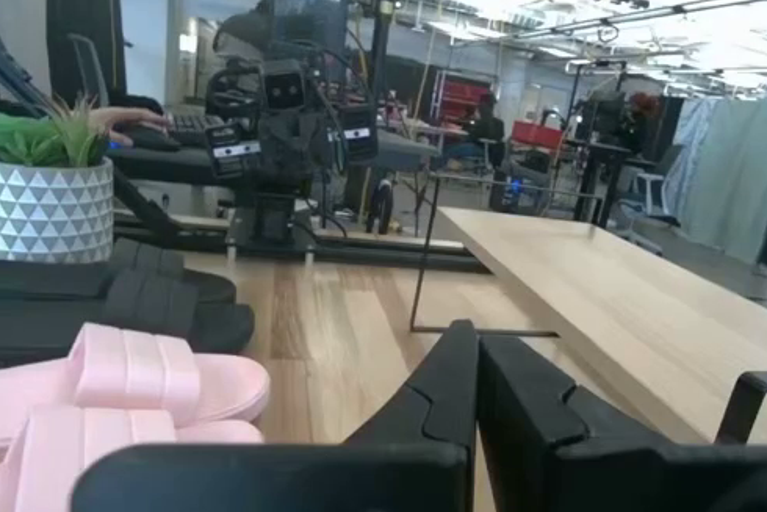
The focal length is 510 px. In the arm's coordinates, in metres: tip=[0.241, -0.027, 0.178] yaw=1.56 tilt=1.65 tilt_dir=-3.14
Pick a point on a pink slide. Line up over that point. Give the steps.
Pink slide: pixel (130, 368)
Where the gripper would land: below the image
Error right in the image ≈ -0.173 m
Error up in the image ≈ 0.190 m
Image right, in the arm's axes = (cos(yaw), sin(yaw)) = (cos(1.56), sin(1.56)) = (0.011, 1.000)
Image up, in the arm's axes = (-sin(yaw), cos(yaw)) = (-1.000, 0.011)
Move = error right × image right + error up × image up = -0.173 × (0.011, 1.000) + 0.190 × (-1.000, 0.011) = (-0.192, -0.171) m
Target = tip + move = (0.241, -0.027) + (-0.192, -0.171) = (0.049, -0.198) m
Distance to move = √((-0.192)² + (-0.171)²) = 0.257 m
Lined up before moving (within 0.02 m)? 0.257 ≥ 0.02, so no
